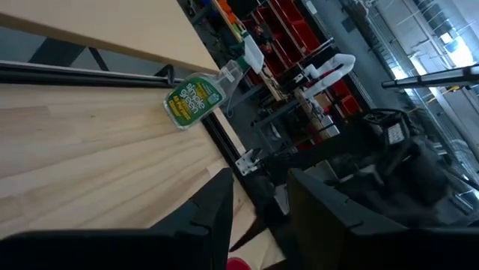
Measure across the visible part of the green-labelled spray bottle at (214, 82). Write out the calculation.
Physical size ≈ 26.8 cm
Opposite edges: (171, 117), (258, 48)
Size in pixels = √((258 - 171)² + (117 - 48)²) = 111 px
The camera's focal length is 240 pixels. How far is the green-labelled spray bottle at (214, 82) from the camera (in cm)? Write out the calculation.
Distance = focal length × physical size / size in pixels = 240 × 26.8 / 111 = 57.9 cm
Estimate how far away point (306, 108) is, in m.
2.67
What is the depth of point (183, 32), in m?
0.91
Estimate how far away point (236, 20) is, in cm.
265.8
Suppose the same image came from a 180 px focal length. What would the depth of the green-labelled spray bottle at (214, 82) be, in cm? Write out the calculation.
Distance = focal length × physical size / size in pixels = 180 × 26.8 / 111 = 43.5 cm
